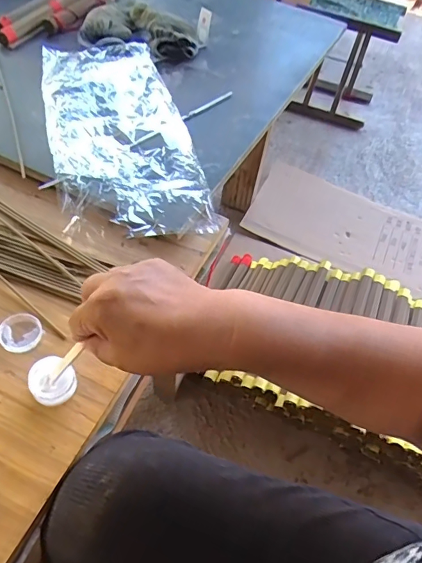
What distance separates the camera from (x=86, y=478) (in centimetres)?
32.2

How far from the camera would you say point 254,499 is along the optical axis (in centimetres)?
33.3

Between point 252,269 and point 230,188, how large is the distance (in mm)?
245

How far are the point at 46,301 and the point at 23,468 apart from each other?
15.7cm

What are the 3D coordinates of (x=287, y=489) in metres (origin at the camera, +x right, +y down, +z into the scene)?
(0.061, 0.168, 0.356)

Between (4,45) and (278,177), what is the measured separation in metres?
0.721

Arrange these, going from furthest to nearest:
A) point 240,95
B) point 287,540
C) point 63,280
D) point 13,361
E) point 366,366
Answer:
point 240,95 → point 63,280 → point 13,361 → point 287,540 → point 366,366

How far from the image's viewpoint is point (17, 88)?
0.620 meters

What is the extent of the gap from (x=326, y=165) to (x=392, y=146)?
0.286 meters

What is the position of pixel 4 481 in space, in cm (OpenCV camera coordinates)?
(-15.7, 15.2, 33.6)

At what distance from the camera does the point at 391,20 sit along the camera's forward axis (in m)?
1.370

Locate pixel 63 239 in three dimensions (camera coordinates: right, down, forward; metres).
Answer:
(-0.160, -0.045, 0.482)

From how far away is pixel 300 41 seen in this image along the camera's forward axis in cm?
84.7

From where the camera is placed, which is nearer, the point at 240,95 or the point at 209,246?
the point at 209,246

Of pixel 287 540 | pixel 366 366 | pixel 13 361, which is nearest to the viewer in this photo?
pixel 366 366

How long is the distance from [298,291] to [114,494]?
0.689m

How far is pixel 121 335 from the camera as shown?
272 millimetres

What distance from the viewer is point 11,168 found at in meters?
0.539

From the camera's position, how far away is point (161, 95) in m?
0.624

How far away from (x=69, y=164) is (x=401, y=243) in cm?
91.5

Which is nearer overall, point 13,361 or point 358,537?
point 358,537

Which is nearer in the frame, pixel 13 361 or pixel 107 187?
pixel 13 361

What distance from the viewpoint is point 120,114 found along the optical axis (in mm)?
595
